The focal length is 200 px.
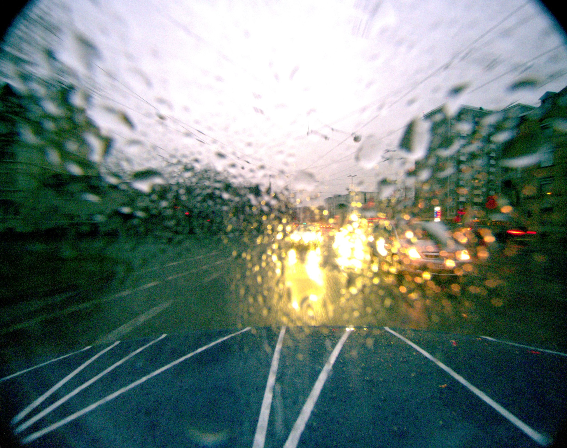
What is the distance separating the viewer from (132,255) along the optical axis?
10321 mm

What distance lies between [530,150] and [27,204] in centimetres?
6430

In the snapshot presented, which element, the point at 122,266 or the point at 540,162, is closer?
the point at 122,266

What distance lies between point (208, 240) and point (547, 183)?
3935 centimetres

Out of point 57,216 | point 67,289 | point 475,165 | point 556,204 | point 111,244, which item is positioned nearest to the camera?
point 67,289

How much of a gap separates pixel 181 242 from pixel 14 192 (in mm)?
27042

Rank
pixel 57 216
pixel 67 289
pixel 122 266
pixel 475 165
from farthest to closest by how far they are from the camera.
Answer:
pixel 475 165
pixel 57 216
pixel 122 266
pixel 67 289

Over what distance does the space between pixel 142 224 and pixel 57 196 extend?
10.8m

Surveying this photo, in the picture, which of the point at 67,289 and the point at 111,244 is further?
the point at 111,244

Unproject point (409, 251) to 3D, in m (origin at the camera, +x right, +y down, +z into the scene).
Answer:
(3.68, 0.73, 5.87)

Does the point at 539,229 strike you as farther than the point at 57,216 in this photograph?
No

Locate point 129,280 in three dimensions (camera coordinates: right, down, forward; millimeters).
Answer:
(-4768, 1666, 6126)

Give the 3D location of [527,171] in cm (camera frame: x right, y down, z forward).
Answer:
(3095, -695, 2534)

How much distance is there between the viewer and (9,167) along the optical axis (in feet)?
81.1

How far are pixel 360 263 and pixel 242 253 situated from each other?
5882 mm

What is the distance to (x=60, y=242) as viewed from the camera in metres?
15.8

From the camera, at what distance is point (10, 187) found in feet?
82.1

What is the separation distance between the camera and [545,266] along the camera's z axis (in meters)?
7.86

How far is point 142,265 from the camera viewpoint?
319 inches

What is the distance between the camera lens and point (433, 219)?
236 ft

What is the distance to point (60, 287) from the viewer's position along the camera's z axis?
195 inches

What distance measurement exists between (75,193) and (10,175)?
7.02 m

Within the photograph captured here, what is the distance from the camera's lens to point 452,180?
66.9 m
